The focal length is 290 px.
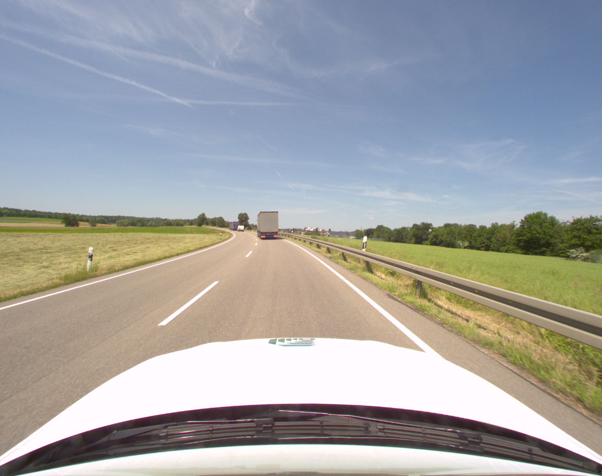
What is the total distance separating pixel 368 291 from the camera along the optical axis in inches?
276

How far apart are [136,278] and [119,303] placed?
374 cm

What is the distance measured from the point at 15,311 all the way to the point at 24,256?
2332 cm

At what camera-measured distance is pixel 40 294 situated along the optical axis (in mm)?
7078

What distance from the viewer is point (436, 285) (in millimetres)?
5636

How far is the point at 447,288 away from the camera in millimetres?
5263

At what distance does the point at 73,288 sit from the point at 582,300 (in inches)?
441

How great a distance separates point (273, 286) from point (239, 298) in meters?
1.46

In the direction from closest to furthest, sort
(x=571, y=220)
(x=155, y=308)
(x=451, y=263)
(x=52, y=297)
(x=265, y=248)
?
(x=155, y=308) < (x=52, y=297) < (x=451, y=263) < (x=265, y=248) < (x=571, y=220)

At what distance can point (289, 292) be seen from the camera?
275 inches

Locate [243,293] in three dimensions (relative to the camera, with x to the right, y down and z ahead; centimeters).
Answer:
(-142, 132, 699)

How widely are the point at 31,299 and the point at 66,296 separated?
2.16 feet

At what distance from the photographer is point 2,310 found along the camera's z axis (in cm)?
562

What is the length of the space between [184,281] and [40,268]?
46.4 feet

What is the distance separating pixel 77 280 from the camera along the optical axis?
8795 millimetres

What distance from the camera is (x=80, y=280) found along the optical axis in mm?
8960

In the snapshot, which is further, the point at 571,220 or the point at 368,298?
the point at 571,220

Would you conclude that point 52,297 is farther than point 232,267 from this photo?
No

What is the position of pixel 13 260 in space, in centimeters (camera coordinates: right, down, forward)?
(-1998, 153, 1901)

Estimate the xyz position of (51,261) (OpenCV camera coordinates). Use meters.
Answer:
(-17.42, 1.58, 19.27)

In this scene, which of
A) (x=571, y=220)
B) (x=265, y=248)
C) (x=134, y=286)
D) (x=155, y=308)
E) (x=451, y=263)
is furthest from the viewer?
(x=571, y=220)

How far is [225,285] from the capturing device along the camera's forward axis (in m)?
8.04

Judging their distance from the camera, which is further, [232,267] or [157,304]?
[232,267]
